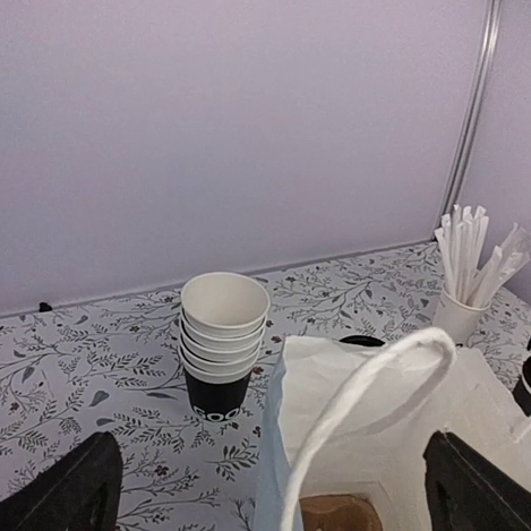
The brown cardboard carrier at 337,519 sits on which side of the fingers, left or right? right
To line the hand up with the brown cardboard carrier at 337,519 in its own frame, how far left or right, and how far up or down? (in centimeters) 6.3 to the right / 27.2 down
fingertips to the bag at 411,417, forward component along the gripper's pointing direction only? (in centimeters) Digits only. 11.2
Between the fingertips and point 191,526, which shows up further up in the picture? the fingertips
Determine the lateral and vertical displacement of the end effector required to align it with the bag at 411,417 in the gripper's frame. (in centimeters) 9.7 to the right / 11.5 down
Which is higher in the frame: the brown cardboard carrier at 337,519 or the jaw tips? the jaw tips
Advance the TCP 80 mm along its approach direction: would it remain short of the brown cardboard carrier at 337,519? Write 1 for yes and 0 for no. 1
